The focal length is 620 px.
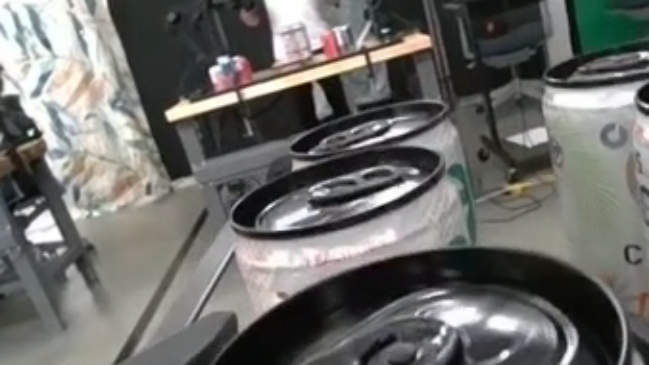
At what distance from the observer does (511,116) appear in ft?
11.774

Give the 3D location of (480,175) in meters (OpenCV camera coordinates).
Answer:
(0.839, -0.033, 3.293)

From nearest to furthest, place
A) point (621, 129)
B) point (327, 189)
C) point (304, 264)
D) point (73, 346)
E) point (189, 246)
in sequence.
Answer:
1. point (304, 264)
2. point (327, 189)
3. point (621, 129)
4. point (73, 346)
5. point (189, 246)

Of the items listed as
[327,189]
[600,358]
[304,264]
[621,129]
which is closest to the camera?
[600,358]

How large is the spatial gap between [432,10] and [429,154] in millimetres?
3438

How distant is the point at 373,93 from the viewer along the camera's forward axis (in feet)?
11.188

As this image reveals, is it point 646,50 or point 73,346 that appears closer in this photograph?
point 646,50

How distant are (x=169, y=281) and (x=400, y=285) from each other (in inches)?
122.96

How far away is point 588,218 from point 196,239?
11.510ft

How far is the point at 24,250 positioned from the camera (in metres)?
3.039

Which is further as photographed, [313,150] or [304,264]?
[313,150]

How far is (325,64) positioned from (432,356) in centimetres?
288.6

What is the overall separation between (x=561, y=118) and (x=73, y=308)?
329.7cm

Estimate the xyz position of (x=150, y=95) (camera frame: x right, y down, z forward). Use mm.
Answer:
(-1183, -590, 4391)

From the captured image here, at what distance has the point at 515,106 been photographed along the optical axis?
3691 millimetres

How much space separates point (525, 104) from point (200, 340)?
3.799 meters

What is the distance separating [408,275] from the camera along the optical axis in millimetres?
94

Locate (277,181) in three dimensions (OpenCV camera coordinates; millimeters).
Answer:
(-12, 0, 164)

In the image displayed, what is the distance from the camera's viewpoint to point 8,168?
10.370 ft

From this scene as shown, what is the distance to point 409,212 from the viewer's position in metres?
0.134

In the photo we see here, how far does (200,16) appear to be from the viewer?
3.480m

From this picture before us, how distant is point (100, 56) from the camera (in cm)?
435.7

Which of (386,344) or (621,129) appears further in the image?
(621,129)
